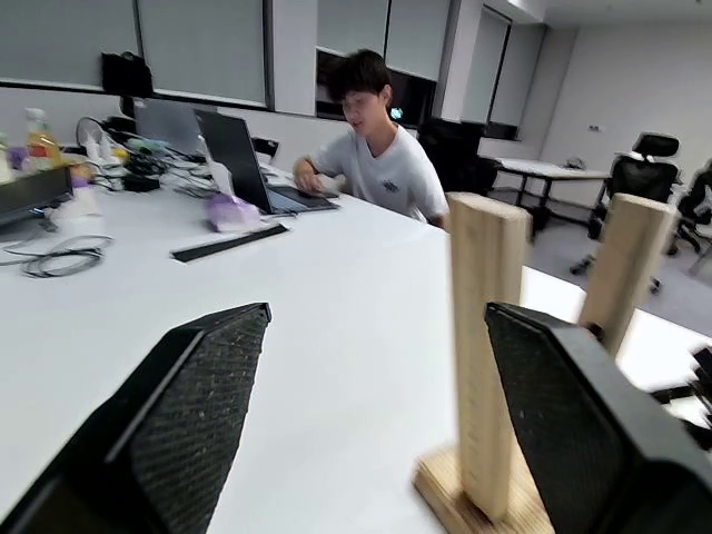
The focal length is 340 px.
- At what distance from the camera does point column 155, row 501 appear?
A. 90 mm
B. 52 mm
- B
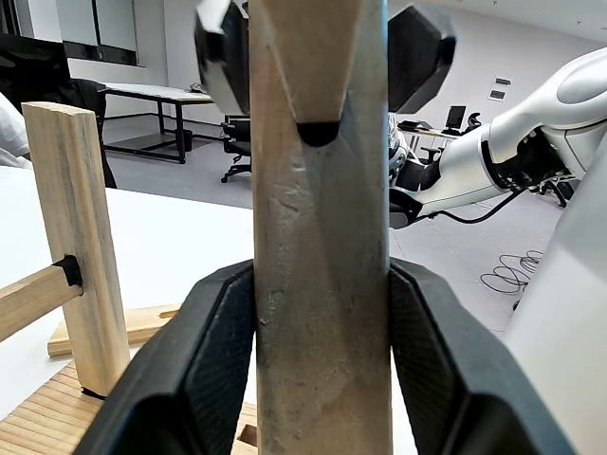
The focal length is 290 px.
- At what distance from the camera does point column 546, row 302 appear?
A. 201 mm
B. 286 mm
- A
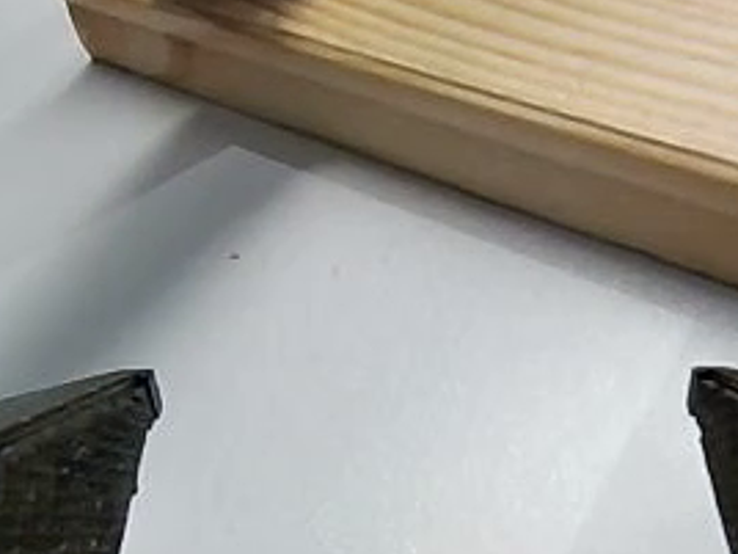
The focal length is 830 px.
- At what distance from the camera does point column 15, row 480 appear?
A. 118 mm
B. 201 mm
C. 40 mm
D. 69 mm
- D
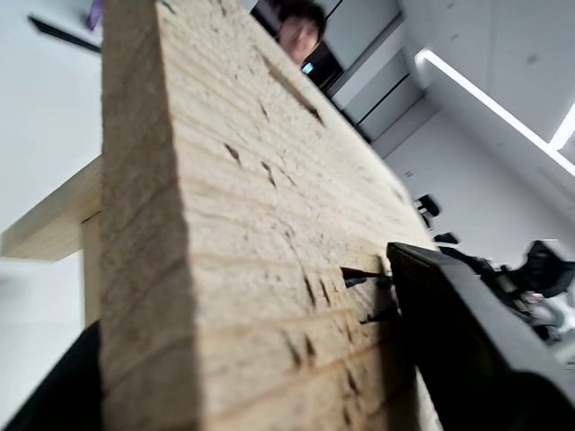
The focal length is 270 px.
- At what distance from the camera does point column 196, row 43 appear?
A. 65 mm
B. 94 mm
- A
